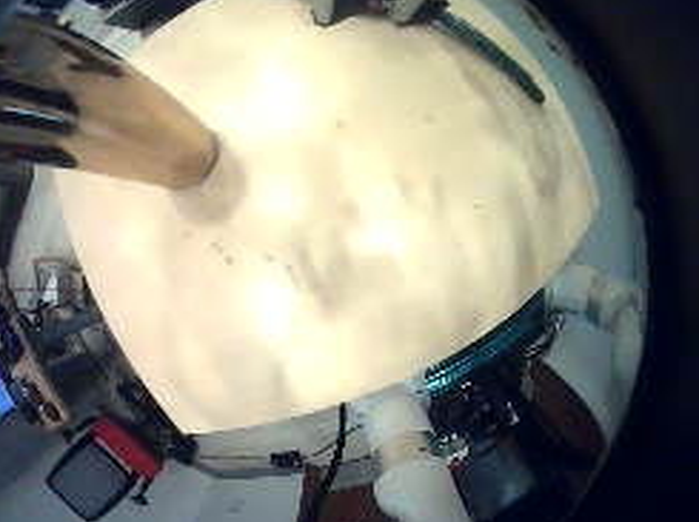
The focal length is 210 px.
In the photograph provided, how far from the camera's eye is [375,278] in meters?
0.279

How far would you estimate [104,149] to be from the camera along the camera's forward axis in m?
0.072

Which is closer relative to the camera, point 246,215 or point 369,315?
point 246,215

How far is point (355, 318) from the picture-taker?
282mm

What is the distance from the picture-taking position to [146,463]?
47.7 centimetres

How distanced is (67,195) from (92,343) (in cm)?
172.9

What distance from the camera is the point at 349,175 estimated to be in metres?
0.258

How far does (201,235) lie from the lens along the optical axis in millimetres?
232

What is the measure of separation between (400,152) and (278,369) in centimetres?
33.4

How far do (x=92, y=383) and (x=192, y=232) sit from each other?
2.238 meters

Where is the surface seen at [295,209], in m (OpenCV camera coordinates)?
(-0.062, -0.063, 0.251)

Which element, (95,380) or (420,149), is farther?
(95,380)

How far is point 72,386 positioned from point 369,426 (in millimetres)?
2267

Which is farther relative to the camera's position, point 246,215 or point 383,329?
point 383,329

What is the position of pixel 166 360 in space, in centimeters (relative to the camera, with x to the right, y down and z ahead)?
(-29.0, 17.3, 24.0)

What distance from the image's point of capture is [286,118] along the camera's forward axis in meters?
0.236

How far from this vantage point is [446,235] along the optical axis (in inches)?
11.37

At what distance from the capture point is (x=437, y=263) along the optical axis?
0.291m

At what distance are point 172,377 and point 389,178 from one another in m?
0.460

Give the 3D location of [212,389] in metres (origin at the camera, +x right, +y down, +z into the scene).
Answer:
(-0.207, 0.217, 0.261)

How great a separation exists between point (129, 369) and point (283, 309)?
1.701m
